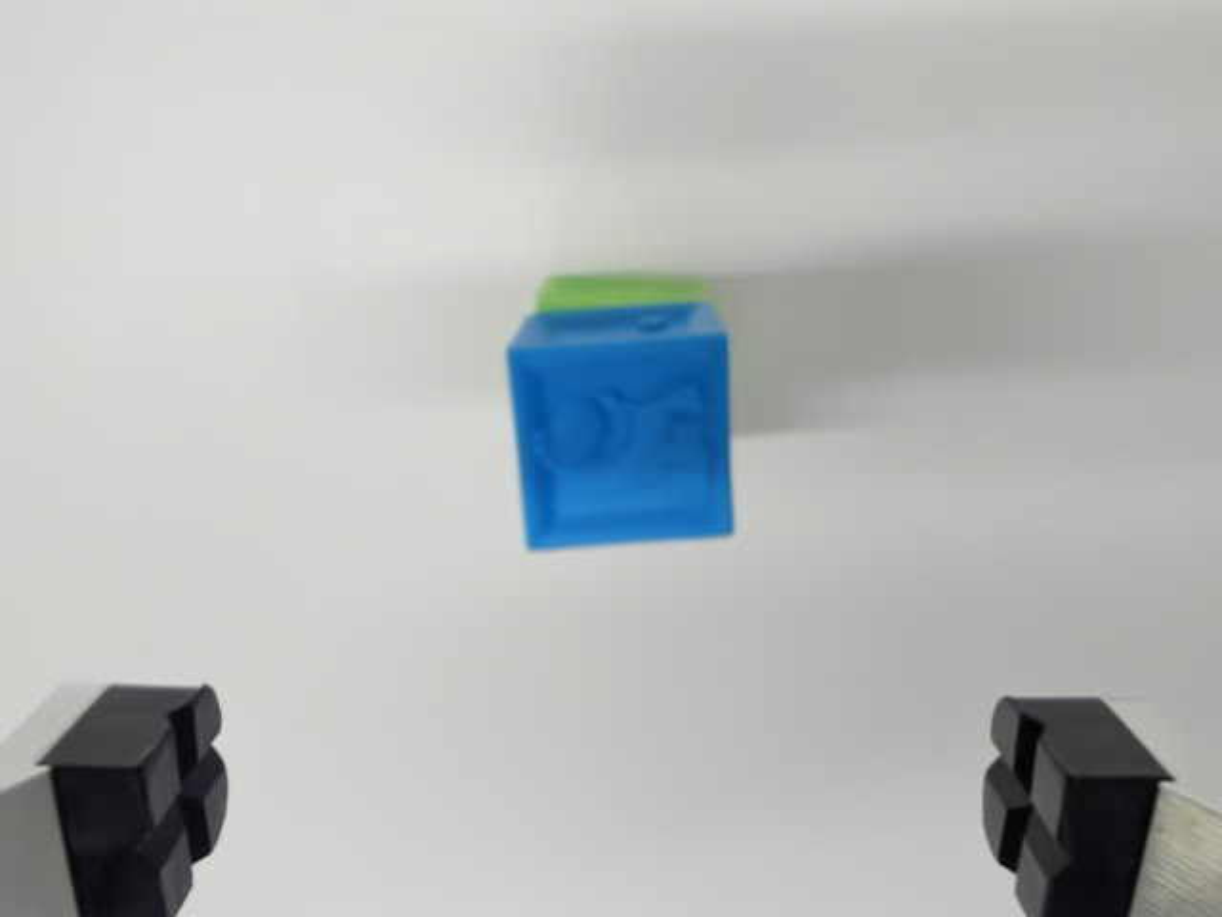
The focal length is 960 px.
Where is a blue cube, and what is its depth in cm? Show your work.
Pixel: (621, 390)
Opposite edges: (517, 432), (729, 417)
Span in the image = sqrt((729 - 517)^2 + (432 - 417)^2) = 213 px
Physical span ≈ 5.2 cm
Depth = focal length * physical span / span in the image = 960 * 5.2 / 213 = 23.4 cm
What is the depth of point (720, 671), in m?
0.38
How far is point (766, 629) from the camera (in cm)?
36.9
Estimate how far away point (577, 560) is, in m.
0.36
